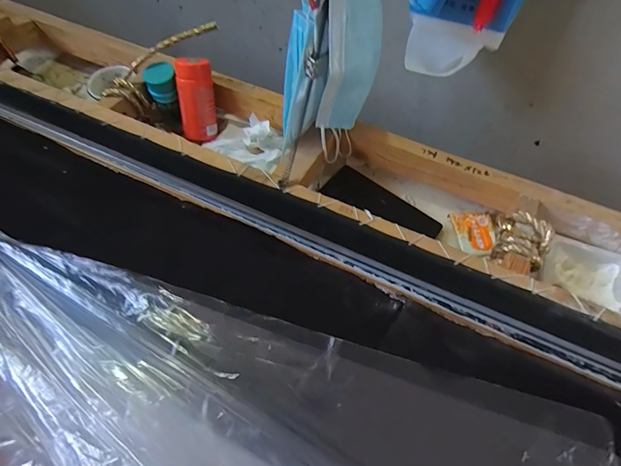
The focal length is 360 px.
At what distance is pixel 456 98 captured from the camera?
640mm

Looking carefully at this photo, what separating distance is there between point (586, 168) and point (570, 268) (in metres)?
0.33

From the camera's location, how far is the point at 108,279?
0.43 meters

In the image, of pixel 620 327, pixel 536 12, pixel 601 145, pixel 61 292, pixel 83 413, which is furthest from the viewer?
pixel 601 145

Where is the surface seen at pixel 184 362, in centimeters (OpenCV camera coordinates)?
(-13.8, 14.1, 39.0)

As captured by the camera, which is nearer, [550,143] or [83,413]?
[83,413]

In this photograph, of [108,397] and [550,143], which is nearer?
[108,397]

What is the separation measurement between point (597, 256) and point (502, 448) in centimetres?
26.4

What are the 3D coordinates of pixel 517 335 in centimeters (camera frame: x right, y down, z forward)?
(23.0, 11.5, 39.8)

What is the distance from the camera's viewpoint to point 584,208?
1.410ft

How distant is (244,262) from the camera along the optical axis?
477 millimetres

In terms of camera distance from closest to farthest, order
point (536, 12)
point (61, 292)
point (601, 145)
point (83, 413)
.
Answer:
point (83, 413) → point (61, 292) → point (536, 12) → point (601, 145)

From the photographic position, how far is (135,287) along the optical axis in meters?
0.42

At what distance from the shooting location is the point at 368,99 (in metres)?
0.70

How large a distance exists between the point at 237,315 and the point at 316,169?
20.3 cm

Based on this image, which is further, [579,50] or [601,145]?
[601,145]

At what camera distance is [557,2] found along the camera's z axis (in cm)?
49.0

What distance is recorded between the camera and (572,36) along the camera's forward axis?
0.50 metres

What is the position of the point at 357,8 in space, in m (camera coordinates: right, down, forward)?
(0.043, -0.207, 0.329)

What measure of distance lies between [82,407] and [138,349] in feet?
0.26

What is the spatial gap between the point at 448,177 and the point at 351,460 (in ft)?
1.14

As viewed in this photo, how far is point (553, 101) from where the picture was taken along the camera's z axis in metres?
0.59

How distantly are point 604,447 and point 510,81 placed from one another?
0.52m
